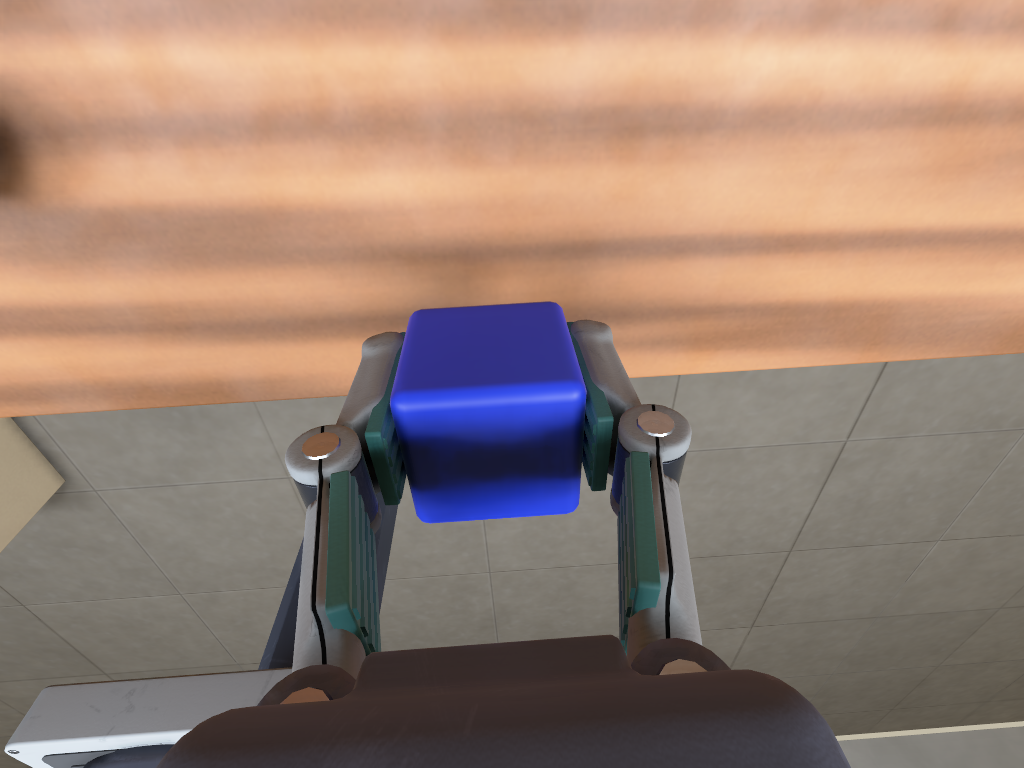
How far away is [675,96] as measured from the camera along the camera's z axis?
0.170 metres

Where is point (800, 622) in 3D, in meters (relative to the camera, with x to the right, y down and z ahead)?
(1.360, 1.125, 2.286)

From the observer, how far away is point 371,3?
151 millimetres

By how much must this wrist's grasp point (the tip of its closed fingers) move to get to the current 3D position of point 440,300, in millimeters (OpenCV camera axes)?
(-25, -38, 76)

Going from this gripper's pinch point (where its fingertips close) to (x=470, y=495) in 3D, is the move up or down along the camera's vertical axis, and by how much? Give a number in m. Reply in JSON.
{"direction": "down", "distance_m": 0.027}

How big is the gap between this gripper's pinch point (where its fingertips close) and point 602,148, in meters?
0.106

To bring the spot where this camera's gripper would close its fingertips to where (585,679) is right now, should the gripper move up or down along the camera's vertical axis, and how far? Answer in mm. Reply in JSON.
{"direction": "down", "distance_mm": 32}

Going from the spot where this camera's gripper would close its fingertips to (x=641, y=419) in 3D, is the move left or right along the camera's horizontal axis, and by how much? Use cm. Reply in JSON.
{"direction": "right", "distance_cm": 3.3}

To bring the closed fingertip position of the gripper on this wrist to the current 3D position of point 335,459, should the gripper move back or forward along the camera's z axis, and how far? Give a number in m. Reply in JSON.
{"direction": "back", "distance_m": 0.039}

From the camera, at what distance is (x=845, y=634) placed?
93.85 inches

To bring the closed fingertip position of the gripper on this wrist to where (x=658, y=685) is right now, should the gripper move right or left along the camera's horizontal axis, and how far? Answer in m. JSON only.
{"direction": "right", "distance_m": 0.022}

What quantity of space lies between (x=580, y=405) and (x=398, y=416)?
0.134ft

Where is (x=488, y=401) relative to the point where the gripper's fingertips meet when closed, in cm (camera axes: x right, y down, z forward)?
(0.1, 0.3, -2.9)

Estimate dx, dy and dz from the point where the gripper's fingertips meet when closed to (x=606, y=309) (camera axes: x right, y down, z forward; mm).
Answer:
(49, -35, 83)

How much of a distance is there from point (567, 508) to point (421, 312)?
0.067 m

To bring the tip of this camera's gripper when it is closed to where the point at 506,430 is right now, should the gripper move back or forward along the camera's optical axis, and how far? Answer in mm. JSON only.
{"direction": "back", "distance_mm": 25}

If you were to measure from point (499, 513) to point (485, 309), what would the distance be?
2.21 inches

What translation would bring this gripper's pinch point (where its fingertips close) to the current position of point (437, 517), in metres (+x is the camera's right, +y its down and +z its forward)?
(-0.014, 0.034, -0.008)

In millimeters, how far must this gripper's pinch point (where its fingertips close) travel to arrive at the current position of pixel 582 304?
96

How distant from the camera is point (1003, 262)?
0.708ft
